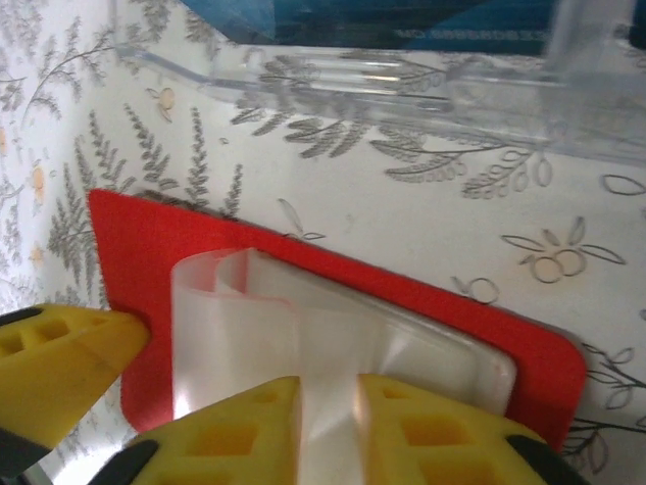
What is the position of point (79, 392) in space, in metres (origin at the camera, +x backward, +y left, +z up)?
(-0.149, 0.092, -0.057)

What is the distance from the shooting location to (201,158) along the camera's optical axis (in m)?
0.131

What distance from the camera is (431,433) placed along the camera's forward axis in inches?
2.84

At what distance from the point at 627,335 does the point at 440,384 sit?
3.5 cm

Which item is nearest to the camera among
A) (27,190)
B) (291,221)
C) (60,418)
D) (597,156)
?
(597,156)

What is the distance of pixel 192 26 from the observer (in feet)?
0.415

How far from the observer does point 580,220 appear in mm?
70

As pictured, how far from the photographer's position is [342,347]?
0.097 meters

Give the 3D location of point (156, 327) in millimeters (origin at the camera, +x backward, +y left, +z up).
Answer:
(-156, 65, -33)

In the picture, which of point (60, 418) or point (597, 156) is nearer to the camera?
point (597, 156)

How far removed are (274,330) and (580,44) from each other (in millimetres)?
89

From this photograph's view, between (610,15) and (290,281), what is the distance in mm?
85

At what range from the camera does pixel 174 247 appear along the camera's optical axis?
0.454ft

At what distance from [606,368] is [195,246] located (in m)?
0.114

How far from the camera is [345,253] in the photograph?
0.332 ft

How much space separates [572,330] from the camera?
2.87 inches

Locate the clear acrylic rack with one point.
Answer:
(405, 90)

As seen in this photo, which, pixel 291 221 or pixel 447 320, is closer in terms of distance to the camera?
pixel 447 320
